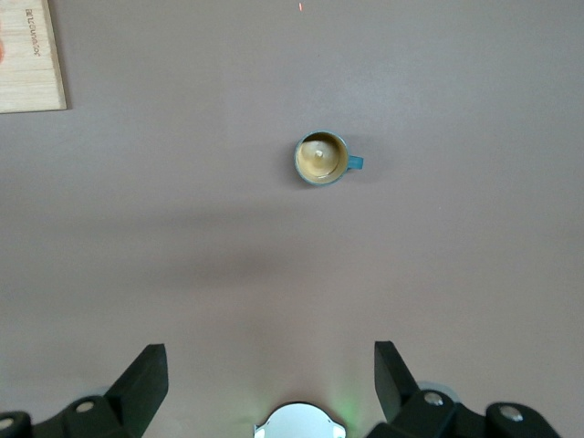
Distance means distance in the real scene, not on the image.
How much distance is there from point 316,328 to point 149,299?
0.329 metres

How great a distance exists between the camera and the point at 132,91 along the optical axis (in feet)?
1.987

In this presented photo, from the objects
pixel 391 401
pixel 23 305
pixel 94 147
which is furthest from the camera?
pixel 23 305

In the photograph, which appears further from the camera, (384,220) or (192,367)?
(192,367)

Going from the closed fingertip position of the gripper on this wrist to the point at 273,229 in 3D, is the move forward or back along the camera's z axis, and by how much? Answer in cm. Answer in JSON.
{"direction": "forward", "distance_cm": 48.3}

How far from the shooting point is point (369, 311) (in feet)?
2.203

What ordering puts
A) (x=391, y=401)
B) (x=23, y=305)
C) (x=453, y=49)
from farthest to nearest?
(x=23, y=305)
(x=453, y=49)
(x=391, y=401)

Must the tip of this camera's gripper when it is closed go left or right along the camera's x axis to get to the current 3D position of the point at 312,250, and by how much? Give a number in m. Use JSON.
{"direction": "right", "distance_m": 0.044}

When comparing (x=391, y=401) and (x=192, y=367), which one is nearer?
(x=391, y=401)

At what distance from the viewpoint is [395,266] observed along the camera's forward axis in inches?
25.66

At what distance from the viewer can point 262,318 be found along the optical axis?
682 mm

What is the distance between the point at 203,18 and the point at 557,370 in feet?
3.010

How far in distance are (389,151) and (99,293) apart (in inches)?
23.97

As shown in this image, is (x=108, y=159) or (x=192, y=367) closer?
(x=108, y=159)

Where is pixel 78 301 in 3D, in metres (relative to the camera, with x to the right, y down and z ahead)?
(-0.424, 0.160, 0.689)

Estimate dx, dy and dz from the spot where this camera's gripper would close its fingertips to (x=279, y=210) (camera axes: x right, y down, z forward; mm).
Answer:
(-16, -78, 475)

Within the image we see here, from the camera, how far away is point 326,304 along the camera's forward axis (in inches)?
26.45

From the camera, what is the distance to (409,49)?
57.7 centimetres

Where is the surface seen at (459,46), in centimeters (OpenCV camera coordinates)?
(27.1, -28.4, 57.3)

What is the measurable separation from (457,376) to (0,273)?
0.918 meters

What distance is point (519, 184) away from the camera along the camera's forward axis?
0.614m

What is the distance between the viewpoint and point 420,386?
0.700 meters

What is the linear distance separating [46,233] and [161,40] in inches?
16.32

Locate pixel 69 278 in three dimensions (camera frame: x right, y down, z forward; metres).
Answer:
(-0.436, 0.113, 0.680)

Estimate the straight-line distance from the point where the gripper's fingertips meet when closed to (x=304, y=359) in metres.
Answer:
0.575

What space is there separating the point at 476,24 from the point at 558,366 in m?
0.650

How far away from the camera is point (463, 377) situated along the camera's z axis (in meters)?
0.692
